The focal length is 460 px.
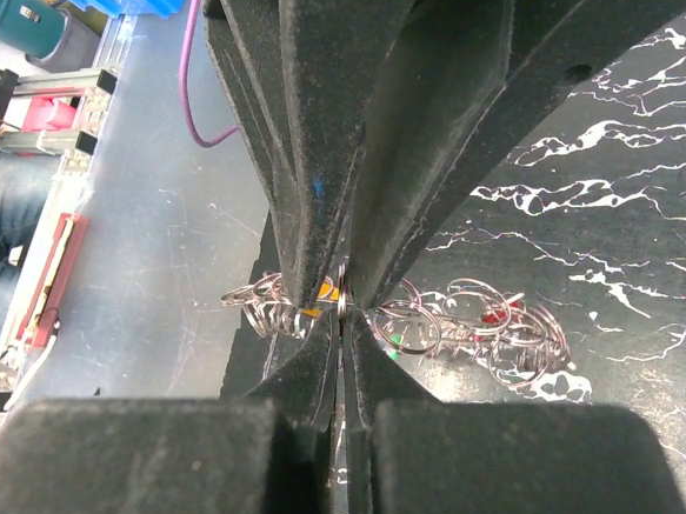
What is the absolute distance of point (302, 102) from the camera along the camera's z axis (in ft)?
0.249

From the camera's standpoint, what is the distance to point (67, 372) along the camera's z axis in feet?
2.104

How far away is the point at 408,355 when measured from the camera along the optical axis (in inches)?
16.87

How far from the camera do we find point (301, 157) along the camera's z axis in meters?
0.086

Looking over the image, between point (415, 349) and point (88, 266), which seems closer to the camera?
point (415, 349)

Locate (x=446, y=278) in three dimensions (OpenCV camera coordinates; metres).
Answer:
(0.097, 0.020, 0.430)

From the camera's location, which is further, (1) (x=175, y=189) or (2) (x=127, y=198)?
(2) (x=127, y=198)

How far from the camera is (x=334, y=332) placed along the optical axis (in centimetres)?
12.0

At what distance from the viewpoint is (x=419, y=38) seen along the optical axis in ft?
0.342

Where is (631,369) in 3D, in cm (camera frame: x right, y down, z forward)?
(22.1, 8.7, 34.7)

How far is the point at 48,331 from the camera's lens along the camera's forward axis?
0.670 m

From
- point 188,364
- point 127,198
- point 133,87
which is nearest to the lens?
point 188,364

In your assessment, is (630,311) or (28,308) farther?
(28,308)

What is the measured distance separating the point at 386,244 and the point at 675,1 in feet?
0.244

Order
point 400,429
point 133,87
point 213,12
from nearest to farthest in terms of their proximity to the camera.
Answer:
point 400,429 → point 213,12 → point 133,87

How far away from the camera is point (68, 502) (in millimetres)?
29

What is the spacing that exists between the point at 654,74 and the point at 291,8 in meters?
0.445

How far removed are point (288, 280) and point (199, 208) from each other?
513 mm

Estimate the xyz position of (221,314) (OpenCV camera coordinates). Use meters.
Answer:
(-0.142, 0.067, 0.540)

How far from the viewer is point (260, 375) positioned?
49.5 cm

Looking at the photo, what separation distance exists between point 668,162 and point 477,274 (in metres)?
0.177

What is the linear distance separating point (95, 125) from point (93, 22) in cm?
160.6

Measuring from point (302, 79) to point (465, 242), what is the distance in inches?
14.87
